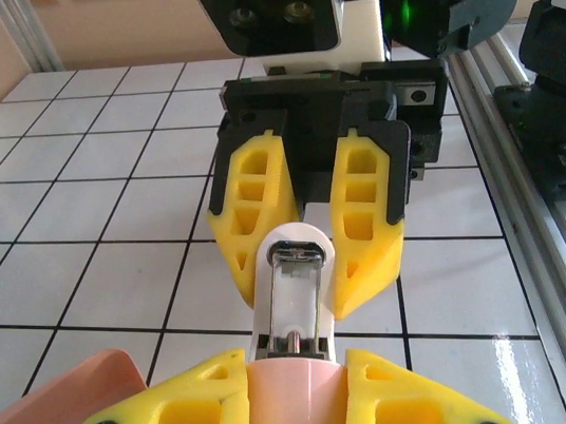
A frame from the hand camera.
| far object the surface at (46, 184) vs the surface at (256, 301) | surface at (46, 184) |
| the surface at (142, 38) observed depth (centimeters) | 75.0 |
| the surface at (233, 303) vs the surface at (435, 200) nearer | surface at (233, 303) |
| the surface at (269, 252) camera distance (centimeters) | 13.2 |
